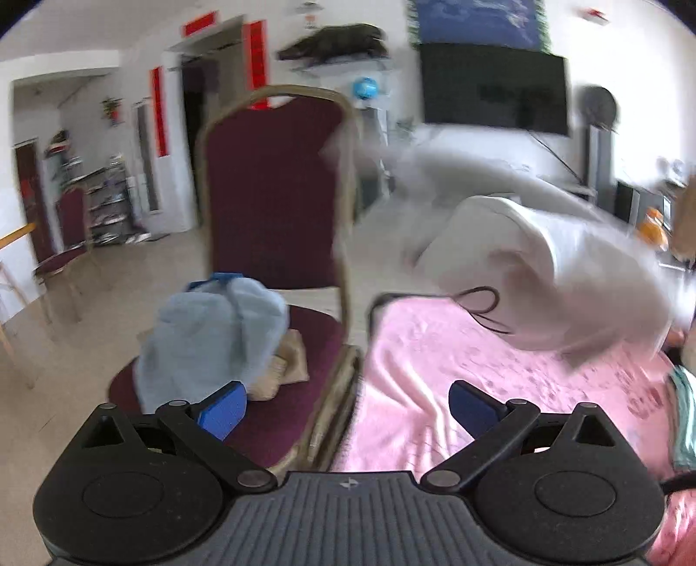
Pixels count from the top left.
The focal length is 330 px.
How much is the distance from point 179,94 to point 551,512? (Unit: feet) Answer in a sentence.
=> The distance is about 13.0 feet.
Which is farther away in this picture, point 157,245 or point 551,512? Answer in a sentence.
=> That would be point 157,245.
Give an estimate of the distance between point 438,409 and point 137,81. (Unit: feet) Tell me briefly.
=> roughly 13.7 feet
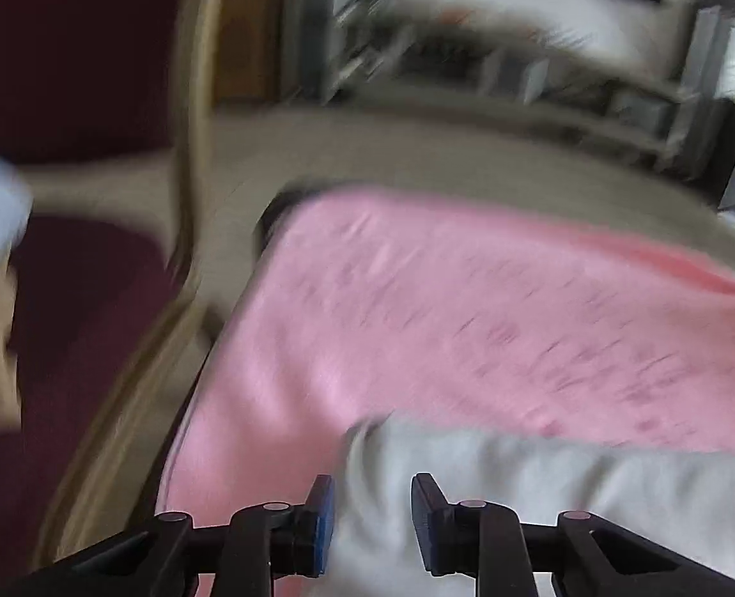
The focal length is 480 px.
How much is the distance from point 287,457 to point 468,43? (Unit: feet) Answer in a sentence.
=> The distance is about 7.1 feet.
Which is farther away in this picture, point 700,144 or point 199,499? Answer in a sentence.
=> That would be point 700,144.
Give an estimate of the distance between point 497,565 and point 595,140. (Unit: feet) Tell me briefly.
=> roughly 8.0 feet
